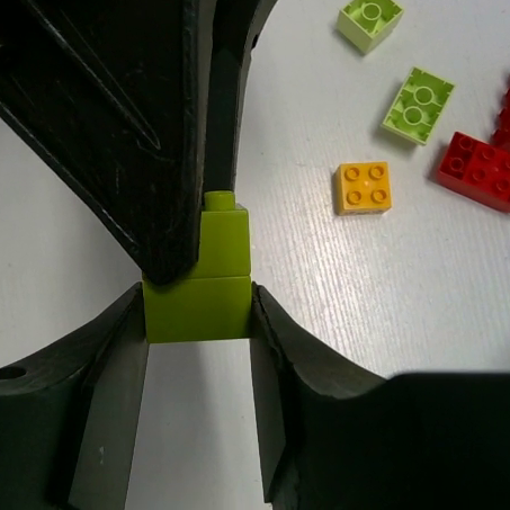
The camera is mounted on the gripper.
Suppose a laser rangefinder on the camera measures both. Which reflection returns later, the yellow-green lego at (205, 306) or the square light green lego at (370, 17)?
[1] the yellow-green lego
[2] the square light green lego
2

Keeping the yellow-orange lego at (363, 182) visible while masking the yellow-green lego at (205, 306), from which side of the image should a card slide in: right or left?
[1] left
[2] right
1

Which piece, left or right, would the yellow-green lego at (205, 306) land in if the picture were sliced top to bottom at a point between the yellow-green lego at (205, 306) and the square light green lego at (370, 17)?
[1] left
[2] right
1

Would cropping away the right half of this picture keep the square light green lego at (370, 17) in view?
[1] yes
[2] no
2

